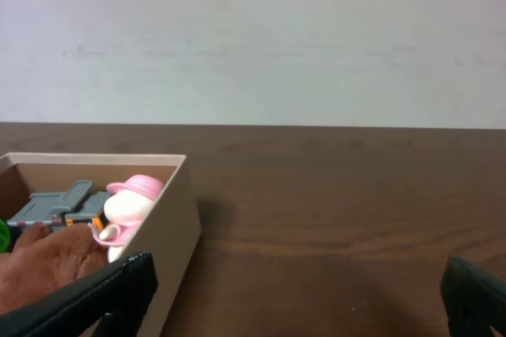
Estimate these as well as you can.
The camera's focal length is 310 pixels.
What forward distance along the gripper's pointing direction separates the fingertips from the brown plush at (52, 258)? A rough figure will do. Around 10 cm to go.
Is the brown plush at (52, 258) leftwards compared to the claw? yes
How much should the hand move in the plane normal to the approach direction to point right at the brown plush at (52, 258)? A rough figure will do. It's 18 cm left and 8 cm down in the gripper's frame.
